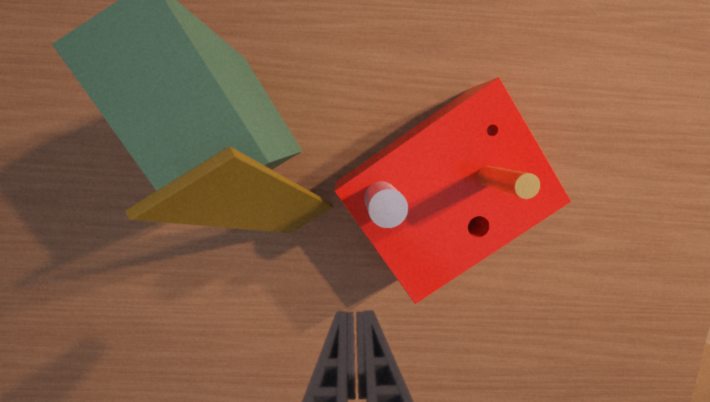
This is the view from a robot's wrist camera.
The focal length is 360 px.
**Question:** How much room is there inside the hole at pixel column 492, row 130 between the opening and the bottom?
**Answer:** around 0.8 cm

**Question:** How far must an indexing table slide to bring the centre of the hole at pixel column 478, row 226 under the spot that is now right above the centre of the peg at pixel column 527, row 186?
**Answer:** around 4.1 cm

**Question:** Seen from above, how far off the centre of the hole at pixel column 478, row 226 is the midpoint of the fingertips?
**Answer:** around 10.7 cm

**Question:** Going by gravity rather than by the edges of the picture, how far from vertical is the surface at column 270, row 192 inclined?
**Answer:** around 19°

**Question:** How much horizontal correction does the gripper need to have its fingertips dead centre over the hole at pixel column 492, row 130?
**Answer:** around 13.3 cm

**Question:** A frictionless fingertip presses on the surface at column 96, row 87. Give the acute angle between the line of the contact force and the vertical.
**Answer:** around 0°

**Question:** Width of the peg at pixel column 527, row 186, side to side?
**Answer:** around 1.6 cm

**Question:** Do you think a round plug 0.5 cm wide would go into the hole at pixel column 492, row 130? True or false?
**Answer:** true

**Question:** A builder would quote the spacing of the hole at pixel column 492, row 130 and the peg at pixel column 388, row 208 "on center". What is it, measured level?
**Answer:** around 10.0 cm

